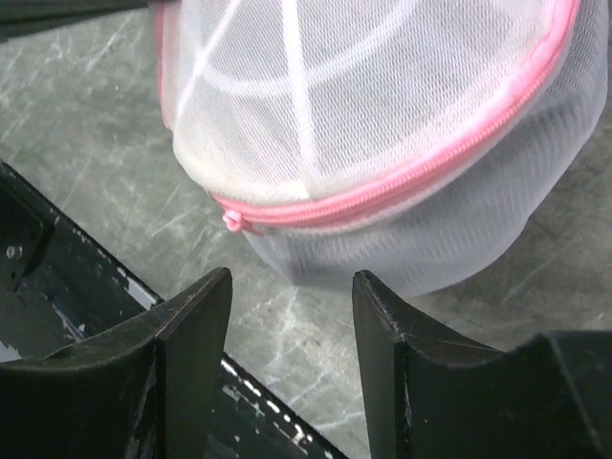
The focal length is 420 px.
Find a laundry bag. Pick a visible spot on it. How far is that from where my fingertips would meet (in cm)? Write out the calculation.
Where the fingertips would meet: pixel (291, 279), depth ≈ 14.9 cm
Laundry bag: pixel (380, 121), depth ≈ 10.9 cm
Forward = object depth − fingertip depth = 10.9 − 14.9 = -4.0 cm
Right of the fingertips ≈ 2.5 cm
Down from the fingertips ≈ -4.7 cm
Distance = √(forward² + right² + down²) = √((-4.0)² + 2.5² + (-4.7)²) = 6.7 cm
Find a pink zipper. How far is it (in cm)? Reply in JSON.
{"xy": [363, 201], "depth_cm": 11.2}
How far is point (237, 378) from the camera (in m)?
0.267
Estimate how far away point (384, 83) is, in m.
0.109
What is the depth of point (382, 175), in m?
0.108
